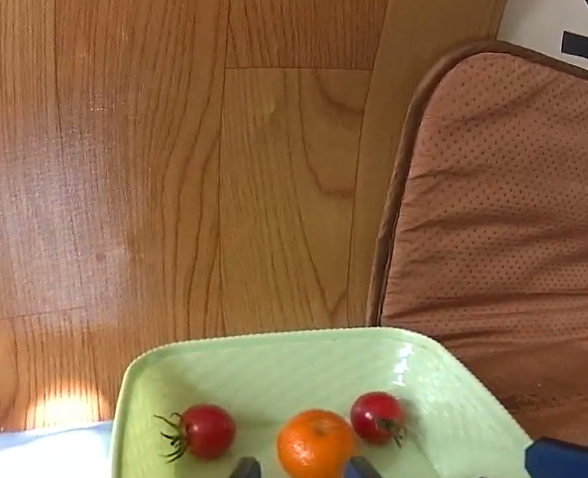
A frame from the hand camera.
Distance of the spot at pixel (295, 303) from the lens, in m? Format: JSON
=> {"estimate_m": 0.355}
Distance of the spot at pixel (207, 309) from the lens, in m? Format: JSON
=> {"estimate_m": 0.337}
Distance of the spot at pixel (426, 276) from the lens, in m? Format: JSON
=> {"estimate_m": 0.354}
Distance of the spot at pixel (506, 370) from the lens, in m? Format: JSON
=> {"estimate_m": 0.328}
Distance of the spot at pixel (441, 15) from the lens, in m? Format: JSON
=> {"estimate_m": 0.293}
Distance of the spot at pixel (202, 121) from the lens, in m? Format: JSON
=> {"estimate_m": 0.287}
